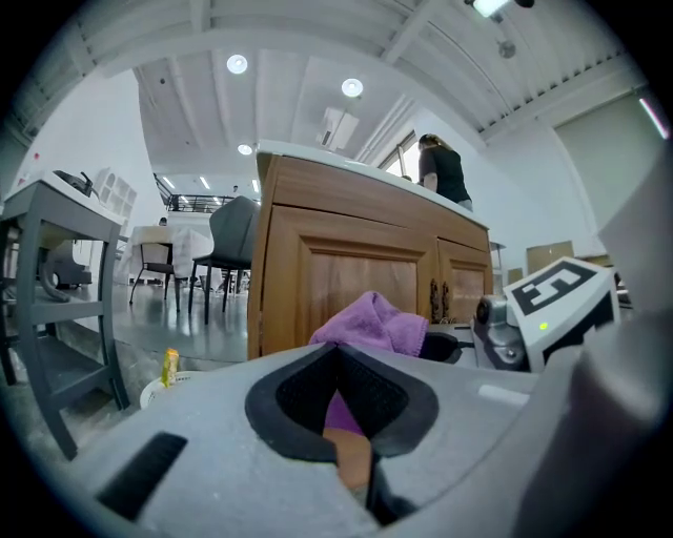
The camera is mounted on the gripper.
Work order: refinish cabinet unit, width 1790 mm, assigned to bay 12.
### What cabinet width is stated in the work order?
1790 mm

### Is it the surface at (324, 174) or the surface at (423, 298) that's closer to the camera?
surface at (324, 174)

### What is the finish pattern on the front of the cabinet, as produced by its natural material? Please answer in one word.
Woodgrain

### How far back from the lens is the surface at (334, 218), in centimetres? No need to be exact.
19

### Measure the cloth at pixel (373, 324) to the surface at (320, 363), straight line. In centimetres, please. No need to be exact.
5

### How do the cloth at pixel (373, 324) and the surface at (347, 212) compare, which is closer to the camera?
cloth at pixel (373, 324)

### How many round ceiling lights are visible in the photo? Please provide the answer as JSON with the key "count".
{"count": 3}

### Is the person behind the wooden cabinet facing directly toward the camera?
No, the person is not facing directly toward the camera.

